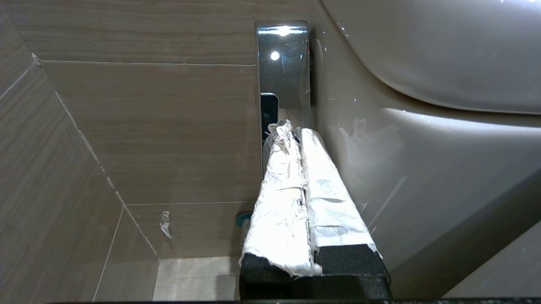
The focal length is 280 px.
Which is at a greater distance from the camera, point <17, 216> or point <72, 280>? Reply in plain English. Looking at point <17, 216> and point <72, 280>, the one further back is point <72, 280>.
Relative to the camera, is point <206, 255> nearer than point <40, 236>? No.
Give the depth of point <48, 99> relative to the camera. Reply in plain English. The depth of point <48, 99> is 33.9 cm.
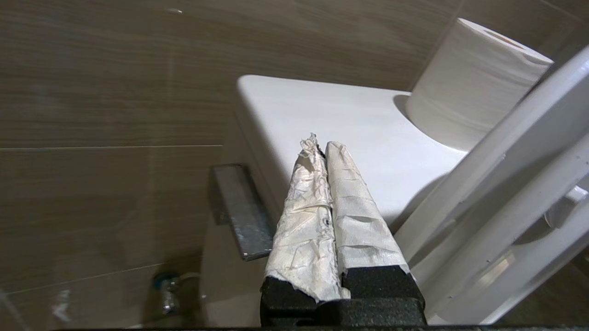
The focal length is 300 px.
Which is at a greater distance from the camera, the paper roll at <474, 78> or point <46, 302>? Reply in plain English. Looking at the paper roll at <474, 78> and point <46, 302>, the one further back is point <46, 302>.
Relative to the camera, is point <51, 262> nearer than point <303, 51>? No.
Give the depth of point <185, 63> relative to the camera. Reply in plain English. The depth of point <185, 63> is 33.8 cm.
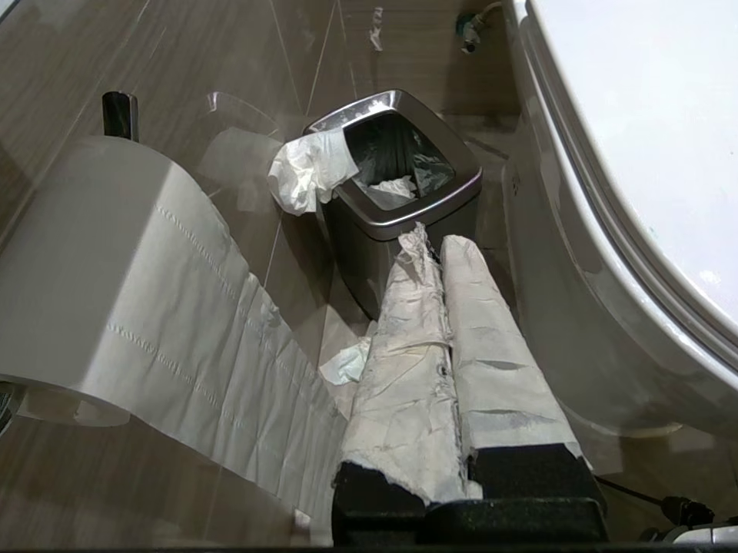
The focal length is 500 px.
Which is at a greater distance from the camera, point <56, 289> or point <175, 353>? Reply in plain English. Looking at point <56, 289> and point <175, 353>, the one further back is point <175, 353>.
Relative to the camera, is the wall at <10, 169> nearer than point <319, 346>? Yes.
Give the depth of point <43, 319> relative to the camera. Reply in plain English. The depth of point <43, 319> is 16.2 cm.
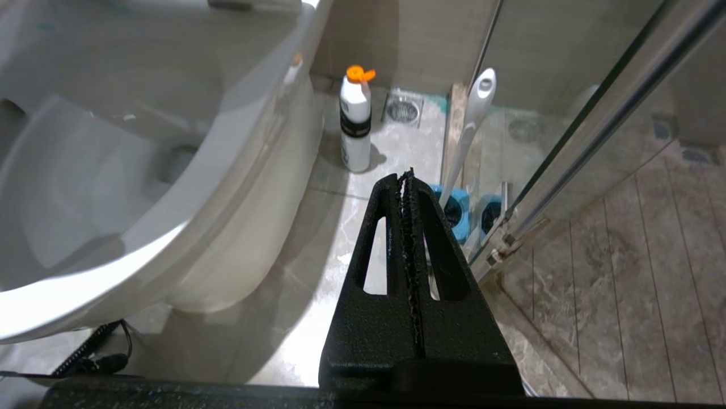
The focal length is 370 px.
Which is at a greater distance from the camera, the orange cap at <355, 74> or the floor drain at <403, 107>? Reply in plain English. Looking at the orange cap at <355, 74> and the floor drain at <403, 107>, the one further back is the floor drain.
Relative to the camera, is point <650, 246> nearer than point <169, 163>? No.
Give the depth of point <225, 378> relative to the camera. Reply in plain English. The depth of point <225, 378> is 63.2 cm.
